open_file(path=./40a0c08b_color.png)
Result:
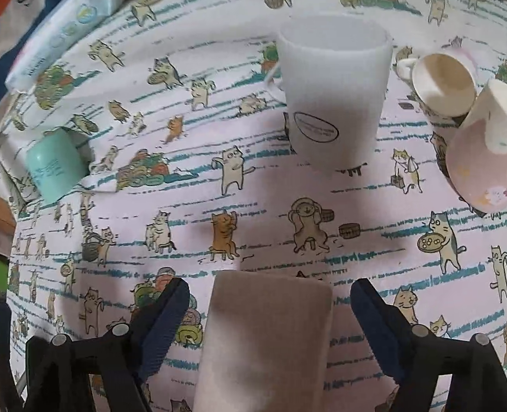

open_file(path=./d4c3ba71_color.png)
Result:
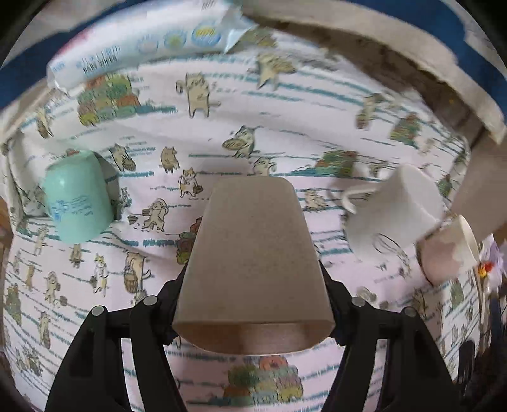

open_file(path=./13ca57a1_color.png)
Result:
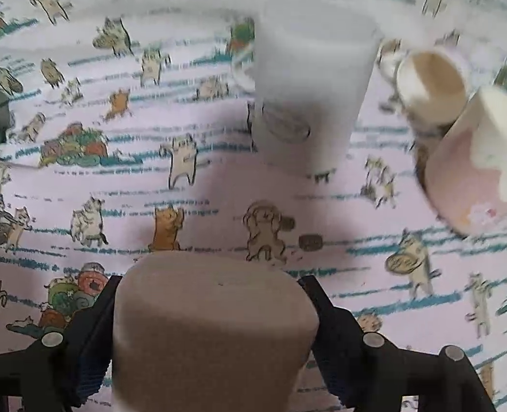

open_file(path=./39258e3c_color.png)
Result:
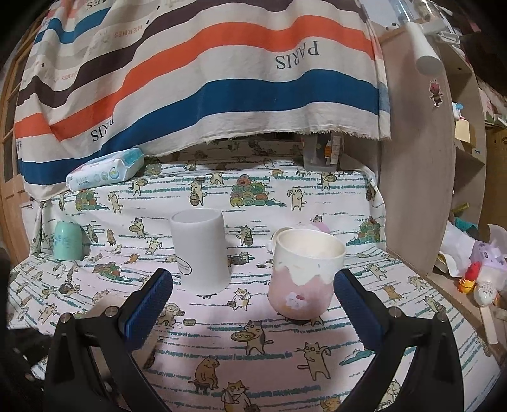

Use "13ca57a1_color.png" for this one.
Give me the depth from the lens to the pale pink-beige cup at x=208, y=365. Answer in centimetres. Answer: Maybe 7.6 cm.
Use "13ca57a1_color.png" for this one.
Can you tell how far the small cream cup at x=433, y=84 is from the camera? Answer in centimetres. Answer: 27.4 cm, roughly.
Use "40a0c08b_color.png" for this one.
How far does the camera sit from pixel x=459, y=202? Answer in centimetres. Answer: Estimated at 15.2 cm.
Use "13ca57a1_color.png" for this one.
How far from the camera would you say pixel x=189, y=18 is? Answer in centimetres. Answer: Roughly 24.1 cm from the viewpoint.
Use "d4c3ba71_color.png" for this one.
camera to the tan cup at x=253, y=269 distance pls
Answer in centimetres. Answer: That's 7.4 cm.
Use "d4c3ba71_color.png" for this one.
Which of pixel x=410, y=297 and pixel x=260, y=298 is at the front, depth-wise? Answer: Pretty sure it's pixel x=260, y=298.
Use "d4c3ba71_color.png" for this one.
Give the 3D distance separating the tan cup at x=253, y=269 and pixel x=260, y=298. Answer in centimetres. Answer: Looks like 1.2 cm.
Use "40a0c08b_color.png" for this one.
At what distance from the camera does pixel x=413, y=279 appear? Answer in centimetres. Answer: It's roughly 14.1 cm from the lens.
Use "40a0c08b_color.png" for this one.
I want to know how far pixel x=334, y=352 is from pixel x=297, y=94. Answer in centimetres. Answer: Roughly 17.7 cm.
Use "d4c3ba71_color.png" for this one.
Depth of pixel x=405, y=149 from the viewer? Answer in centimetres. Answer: Roughly 24.7 cm.
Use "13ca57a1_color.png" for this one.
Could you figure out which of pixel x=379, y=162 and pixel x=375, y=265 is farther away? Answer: That's pixel x=379, y=162.
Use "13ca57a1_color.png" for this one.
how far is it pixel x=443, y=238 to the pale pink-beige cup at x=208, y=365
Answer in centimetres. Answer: That's roughly 20.6 cm.
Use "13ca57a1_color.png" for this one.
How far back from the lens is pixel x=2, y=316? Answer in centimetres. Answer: About 16.2 cm.
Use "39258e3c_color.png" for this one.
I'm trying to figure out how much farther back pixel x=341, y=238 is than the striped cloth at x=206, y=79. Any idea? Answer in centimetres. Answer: I'd say 13.1 cm.
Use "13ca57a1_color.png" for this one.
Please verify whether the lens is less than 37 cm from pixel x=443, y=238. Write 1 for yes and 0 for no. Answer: 1
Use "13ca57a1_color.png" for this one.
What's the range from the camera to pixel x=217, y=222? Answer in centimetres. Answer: About 20.6 cm.
